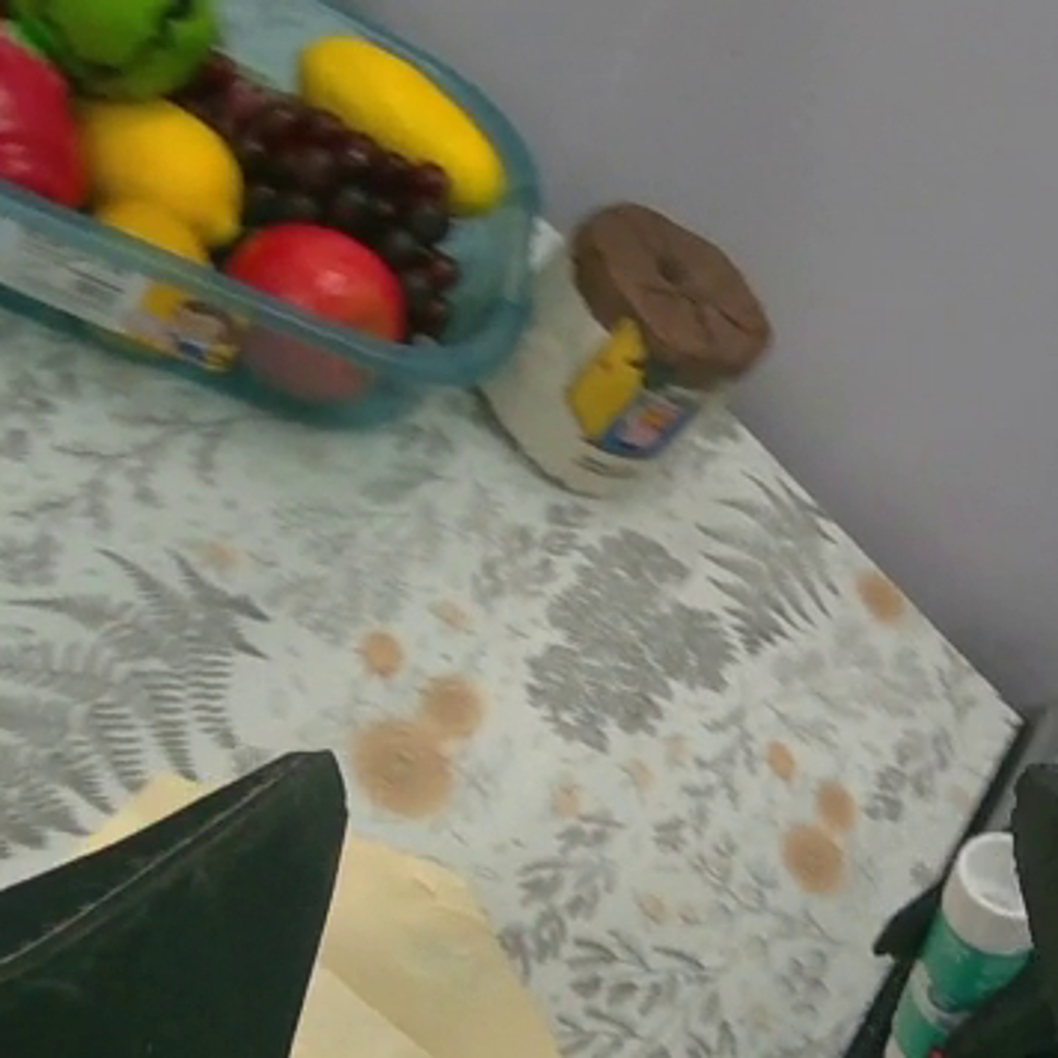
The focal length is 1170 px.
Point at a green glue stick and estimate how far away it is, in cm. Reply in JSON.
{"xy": [976, 949], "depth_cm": 22.1}
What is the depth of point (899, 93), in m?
0.663
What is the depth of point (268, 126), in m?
0.551
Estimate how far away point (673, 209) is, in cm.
76.5
